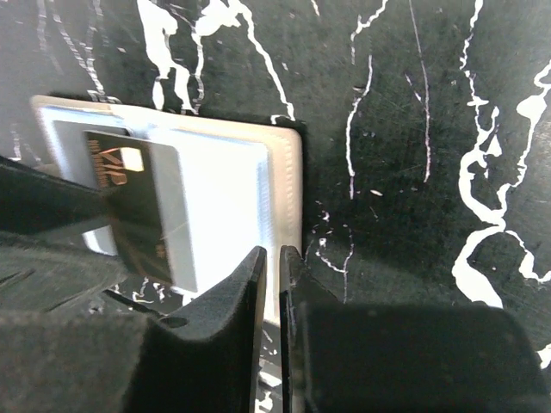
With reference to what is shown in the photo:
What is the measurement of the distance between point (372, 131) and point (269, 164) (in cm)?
4.2

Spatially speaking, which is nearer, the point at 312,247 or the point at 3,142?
the point at 312,247

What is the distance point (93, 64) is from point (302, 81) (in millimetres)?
109

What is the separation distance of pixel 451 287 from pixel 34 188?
19.7 cm

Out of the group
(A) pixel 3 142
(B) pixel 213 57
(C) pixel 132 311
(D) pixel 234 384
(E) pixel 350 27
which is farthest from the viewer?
(C) pixel 132 311

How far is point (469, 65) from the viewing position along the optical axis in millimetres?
111

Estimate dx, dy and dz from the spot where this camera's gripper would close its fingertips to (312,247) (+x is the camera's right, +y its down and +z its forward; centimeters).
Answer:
(1.9, 0.0, 2.2)

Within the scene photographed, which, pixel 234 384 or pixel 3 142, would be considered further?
pixel 3 142

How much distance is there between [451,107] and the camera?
0.118 metres

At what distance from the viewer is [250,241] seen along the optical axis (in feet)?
0.563

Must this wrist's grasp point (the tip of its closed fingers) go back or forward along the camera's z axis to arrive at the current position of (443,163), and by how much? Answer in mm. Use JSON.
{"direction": "back", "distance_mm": 22}

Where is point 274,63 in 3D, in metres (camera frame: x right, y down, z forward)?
(0.000, -0.053, 0.139)

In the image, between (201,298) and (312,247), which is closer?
(201,298)

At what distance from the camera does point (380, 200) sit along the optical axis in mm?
145

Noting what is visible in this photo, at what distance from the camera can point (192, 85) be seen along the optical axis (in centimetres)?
16.1

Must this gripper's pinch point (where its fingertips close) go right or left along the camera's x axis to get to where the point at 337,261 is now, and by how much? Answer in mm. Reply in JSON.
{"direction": "right", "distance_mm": 30}

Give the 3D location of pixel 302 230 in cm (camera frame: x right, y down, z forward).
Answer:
(1.2, 1.1, 16.9)

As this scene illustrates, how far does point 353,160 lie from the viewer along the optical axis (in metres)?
0.143

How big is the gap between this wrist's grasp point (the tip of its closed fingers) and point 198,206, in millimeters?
46

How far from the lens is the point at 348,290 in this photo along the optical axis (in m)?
0.174

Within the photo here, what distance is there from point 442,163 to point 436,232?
2.8 cm

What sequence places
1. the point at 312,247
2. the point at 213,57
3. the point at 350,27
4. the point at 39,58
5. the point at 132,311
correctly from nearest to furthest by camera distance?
the point at 350,27 < the point at 213,57 < the point at 312,247 < the point at 39,58 < the point at 132,311

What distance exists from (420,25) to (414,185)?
0.054 m

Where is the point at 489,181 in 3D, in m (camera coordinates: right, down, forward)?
(0.073, -0.008, 0.123)

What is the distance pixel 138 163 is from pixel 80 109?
4.7 centimetres

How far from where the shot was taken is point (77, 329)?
0.033 meters

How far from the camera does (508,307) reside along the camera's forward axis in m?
0.141
